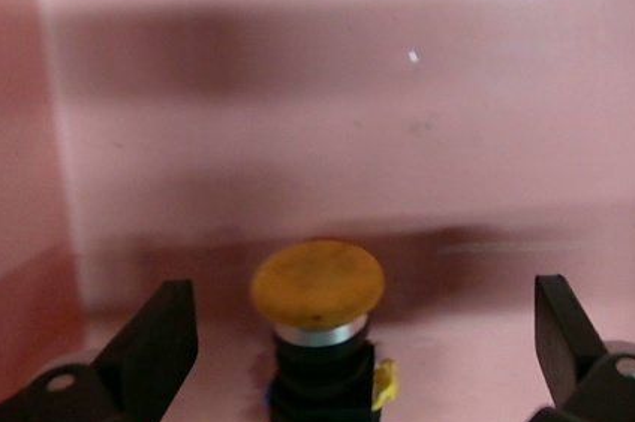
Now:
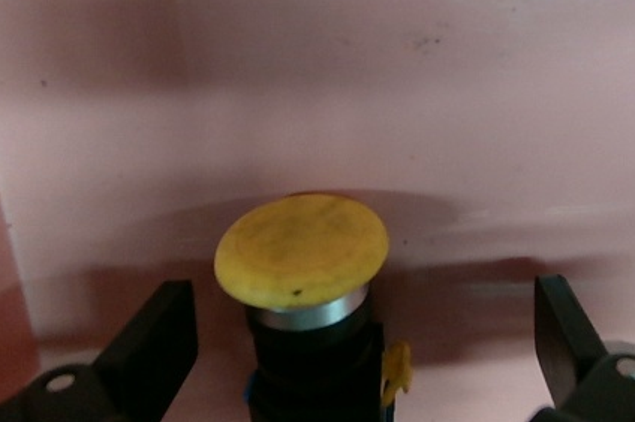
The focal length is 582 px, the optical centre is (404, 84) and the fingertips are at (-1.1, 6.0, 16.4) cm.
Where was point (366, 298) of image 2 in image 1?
[367, 322]
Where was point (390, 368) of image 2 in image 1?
[380, 381]
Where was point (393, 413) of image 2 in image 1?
[380, 415]
